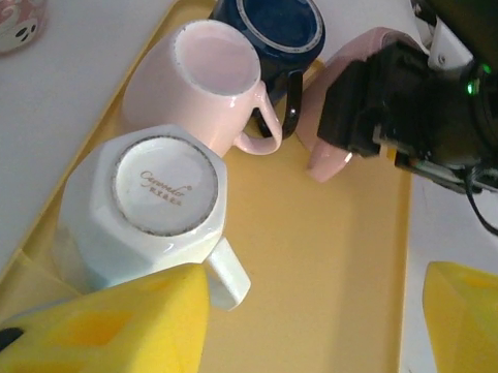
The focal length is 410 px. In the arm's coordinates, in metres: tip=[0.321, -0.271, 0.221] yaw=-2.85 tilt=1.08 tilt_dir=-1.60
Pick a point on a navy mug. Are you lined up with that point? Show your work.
Navy mug: pixel (279, 12)
Spot straight below the gripper: (147, 339)
Error right in the image ~ 0.035 m
Error up in the image ~ 0.212 m
Image right, in the arm's axes = (cos(yaw), sin(yaw)) = (cos(-2.85), sin(-2.85)) = (-0.958, -0.287)
Image up, in the arm's axes = (-sin(yaw), cos(yaw)) = (0.287, -0.958)
Move = error right * image right + error up * image up = 0.035 * (-0.958, -0.287) + 0.212 * (0.287, -0.958) = (0.027, -0.213) m
New position = tip + move = (0.321, -0.271) + (0.027, -0.213) = (0.348, -0.484) m
Distance to move = sqrt(0.027**2 + (-0.213)**2) = 0.215 m
Lined up (within 0.02 m)? 0.215 >= 0.02, so no
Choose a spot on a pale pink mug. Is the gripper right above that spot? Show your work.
Pale pink mug: pixel (200, 74)
Spot straight below the gripper: (147, 339)
Error right in the image ~ -0.015 m (as if seen from straight overhead; perspective puts the point's pixel right of the landing spot)
Error up in the image ~ 0.123 m
Image right, in the arm's axes = (cos(yaw), sin(yaw)) = (cos(-2.85), sin(-2.85)) = (-0.958, -0.287)
Image up, in the arm's axes = (-sin(yaw), cos(yaw)) = (0.287, -0.958)
Move = error right * image right + error up * image up = -0.015 * (-0.958, -0.287) + 0.123 * (0.287, -0.958) = (0.050, -0.114) m
New position = tip + move = (0.321, -0.271) + (0.050, -0.114) = (0.371, -0.385) m
Distance to move = sqrt(0.050**2 + (-0.114)**2) = 0.124 m
Lined up (within 0.02 m)? 0.124 >= 0.02, so no
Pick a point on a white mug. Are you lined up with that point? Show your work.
White mug: pixel (165, 195)
Spot straight below the gripper: (147, 339)
Error right in the image ~ -0.023 m (as if seen from straight overhead; perspective puts the point's pixel right of the landing spot)
Error up in the image ~ 0.050 m
Image right, in the arm's axes = (cos(yaw), sin(yaw)) = (cos(-2.85), sin(-2.85)) = (-0.958, -0.287)
Image up, in the arm's axes = (-sin(yaw), cos(yaw)) = (0.287, -0.958)
Move = error right * image right + error up * image up = -0.023 * (-0.958, -0.287) + 0.050 * (0.287, -0.958) = (0.036, -0.041) m
New position = tip + move = (0.321, -0.271) + (0.036, -0.041) = (0.357, -0.312) m
Distance to move = sqrt(0.036**2 + (-0.041)**2) = 0.055 m
Lined up (within 0.02 m)? 0.055 >= 0.02, so no
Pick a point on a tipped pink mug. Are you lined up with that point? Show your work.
Tipped pink mug: pixel (330, 157)
Spot straight below the gripper: (147, 339)
Error right in the image ~ 0.091 m
Error up in the image ~ 0.117 m
Image right, in the arm's axes = (cos(yaw), sin(yaw)) = (cos(-2.85), sin(-2.85)) = (-0.958, -0.287)
Image up, in the arm's axes = (-sin(yaw), cos(yaw)) = (0.287, -0.958)
Move = error right * image right + error up * image up = 0.091 * (-0.958, -0.287) + 0.117 * (0.287, -0.958) = (-0.054, -0.138) m
New position = tip + move = (0.321, -0.271) + (-0.054, -0.138) = (0.267, -0.409) m
Distance to move = sqrt((-0.054)**2 + (-0.138)**2) = 0.148 m
Lined up (within 0.02 m)? 0.148 >= 0.02, so no
